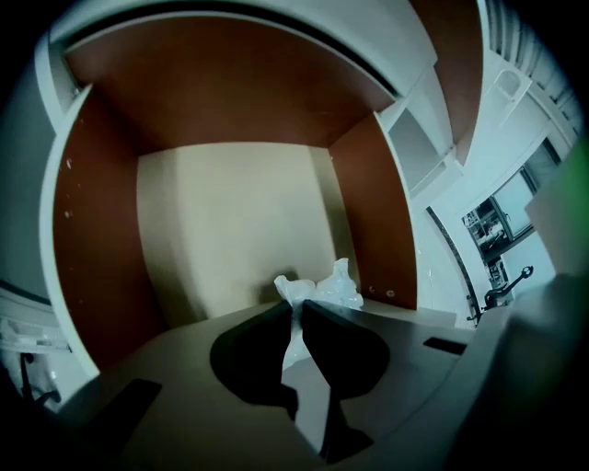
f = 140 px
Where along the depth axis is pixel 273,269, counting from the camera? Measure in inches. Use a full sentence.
The range from the camera to pixel 273,269 is 6.8 in.
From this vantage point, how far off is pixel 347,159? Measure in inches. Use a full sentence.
Pixel 347,159 is at a depth of 7.7 in.
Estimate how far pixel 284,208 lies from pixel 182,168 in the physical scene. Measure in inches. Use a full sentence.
The vector from pixel 182,168 to pixel 284,208 has a length of 5.5 in.
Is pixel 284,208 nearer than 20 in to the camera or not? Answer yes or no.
Yes.
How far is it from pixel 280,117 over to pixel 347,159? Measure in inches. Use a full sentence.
As the crow flies, pixel 280,117 to pixel 347,159 is 4.7 in.
